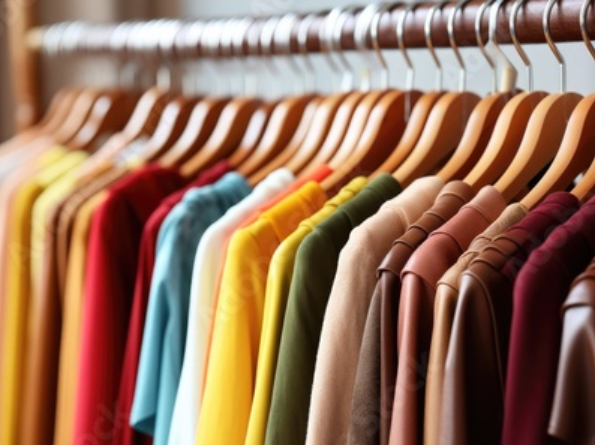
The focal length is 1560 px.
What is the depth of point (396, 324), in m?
1.698
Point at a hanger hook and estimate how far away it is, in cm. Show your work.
Pixel: (328, 42)
Edge pixels: (327, 14), (334, 86)
Size in the image = sqrt((334 - 327)^2 + (86 - 14)^2) = 72 px
True size ≈ 10.1 cm
Distance = focal length * true size / size in the image = 1560 * 10.1 / 72 = 218.8 cm
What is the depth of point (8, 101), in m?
3.211
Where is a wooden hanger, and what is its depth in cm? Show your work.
Pixel: (351, 104)
Edge pixels: (333, 165), (364, 8)
Size in the image = sqrt((364 - 333)^2 + (165 - 8)^2) = 160 px
True size ≈ 21.7 cm
Distance = focal length * true size / size in the image = 1560 * 21.7 / 160 = 211.6 cm
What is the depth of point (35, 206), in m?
2.305
